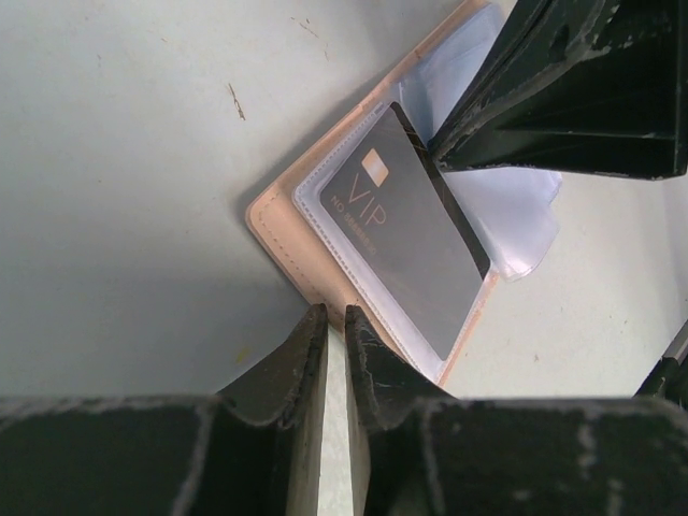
| pixel (260, 410) z-depth | 2.8 in |
| pixel (151, 366) z-depth | 4.7 in |
| depth excess of pixel (321, 37) over pixel (115, 41) | 1.6 in |
| depth of pixel (435, 340) | 6.9 in |
| range to pixel (622, 251) | 12.3 in |
| pixel (622, 251) ↔ pixel (321, 37) distance | 10.3 in |
| range to pixel (381, 450) | 1.8 in |
